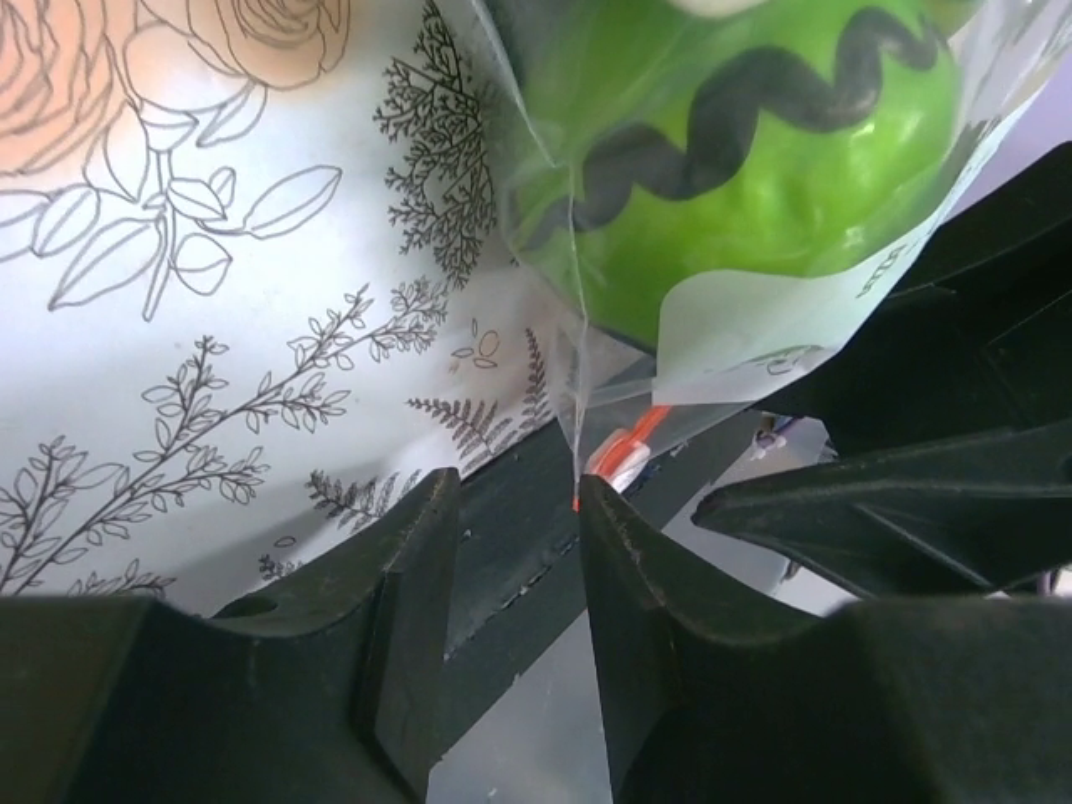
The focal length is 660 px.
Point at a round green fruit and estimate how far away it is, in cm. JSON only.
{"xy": [773, 138], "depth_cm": 8.7}
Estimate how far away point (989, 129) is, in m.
0.09
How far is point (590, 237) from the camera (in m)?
0.11
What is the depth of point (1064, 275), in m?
0.17
